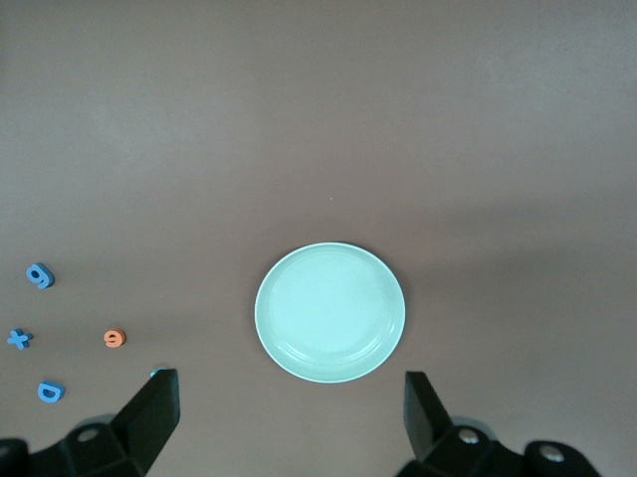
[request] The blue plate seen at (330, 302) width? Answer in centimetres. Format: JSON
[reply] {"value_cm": 19.7}
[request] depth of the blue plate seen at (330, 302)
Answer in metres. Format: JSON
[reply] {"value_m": 0.525}
